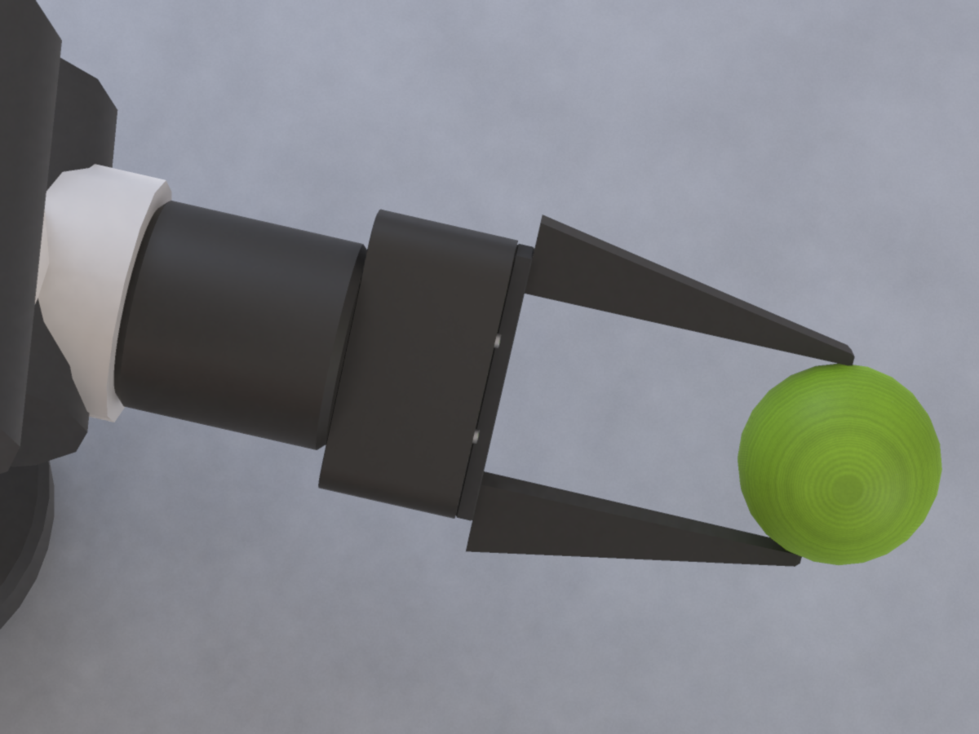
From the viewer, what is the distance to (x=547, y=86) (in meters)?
1.00

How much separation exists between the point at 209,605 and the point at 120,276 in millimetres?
193

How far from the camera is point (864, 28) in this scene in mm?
1027

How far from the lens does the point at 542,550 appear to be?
811 millimetres

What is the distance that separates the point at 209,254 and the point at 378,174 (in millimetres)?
213

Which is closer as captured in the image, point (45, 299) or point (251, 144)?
point (45, 299)

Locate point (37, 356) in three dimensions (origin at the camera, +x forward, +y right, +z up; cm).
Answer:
(76.2, -14.5, 0.3)

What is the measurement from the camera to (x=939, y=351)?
981 mm

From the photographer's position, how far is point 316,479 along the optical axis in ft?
3.07

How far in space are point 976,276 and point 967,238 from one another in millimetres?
18

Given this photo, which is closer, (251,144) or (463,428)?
(463,428)

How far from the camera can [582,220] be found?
0.98 m

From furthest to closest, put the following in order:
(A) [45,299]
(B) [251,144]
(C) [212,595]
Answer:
(B) [251,144]
(C) [212,595]
(A) [45,299]

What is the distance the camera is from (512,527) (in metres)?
0.81

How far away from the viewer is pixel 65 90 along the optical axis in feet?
2.60

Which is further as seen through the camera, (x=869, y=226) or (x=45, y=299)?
(x=869, y=226)

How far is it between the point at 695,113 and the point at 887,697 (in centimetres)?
25.8

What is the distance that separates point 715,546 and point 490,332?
108 mm

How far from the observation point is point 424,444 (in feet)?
2.62

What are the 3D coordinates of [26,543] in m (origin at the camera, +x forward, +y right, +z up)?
(0.880, -0.172, -0.066)

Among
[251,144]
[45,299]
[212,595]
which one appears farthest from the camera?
[251,144]

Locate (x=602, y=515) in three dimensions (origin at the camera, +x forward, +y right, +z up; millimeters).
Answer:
(808, 39, -51)

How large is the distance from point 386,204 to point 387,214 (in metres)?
0.18
